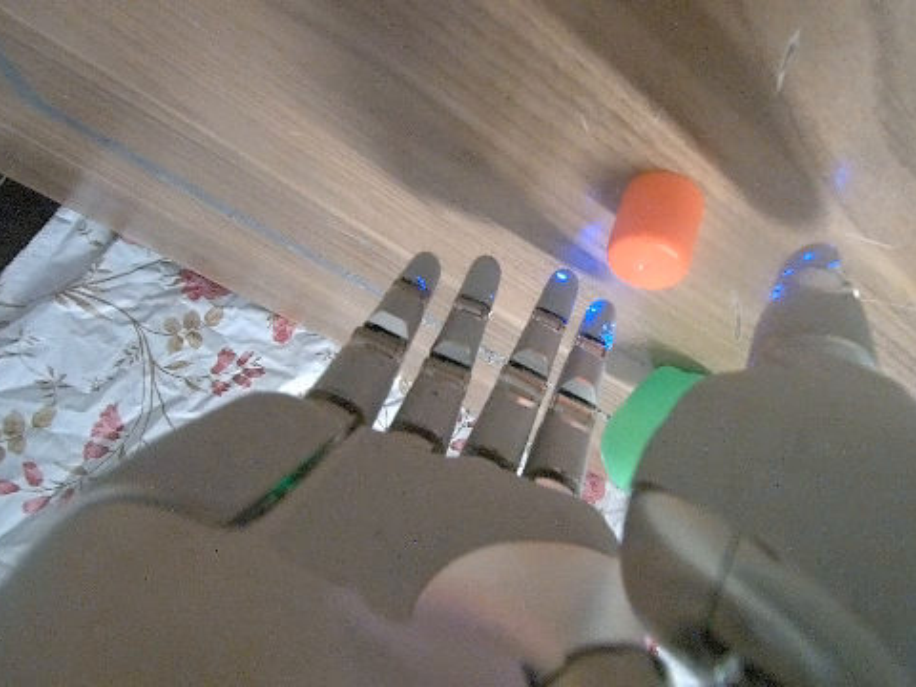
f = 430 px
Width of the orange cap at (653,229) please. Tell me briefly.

3 cm, roughly.

